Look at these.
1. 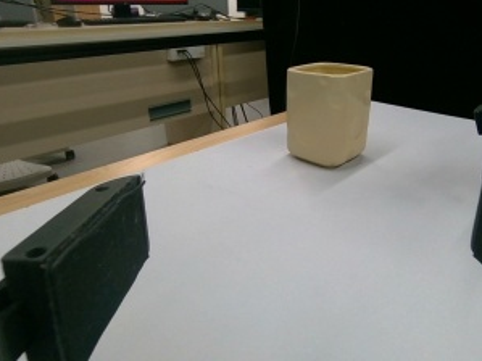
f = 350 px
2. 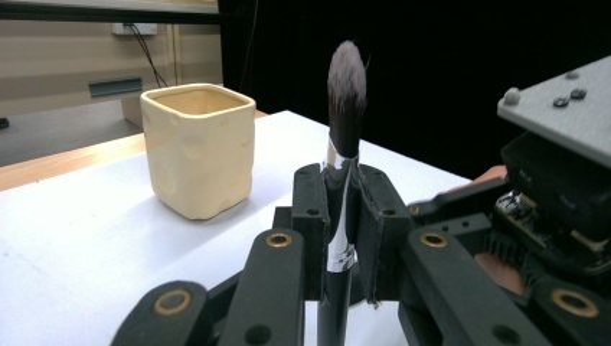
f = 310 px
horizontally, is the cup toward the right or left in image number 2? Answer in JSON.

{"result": "left"}

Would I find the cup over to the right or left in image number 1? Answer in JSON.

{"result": "right"}

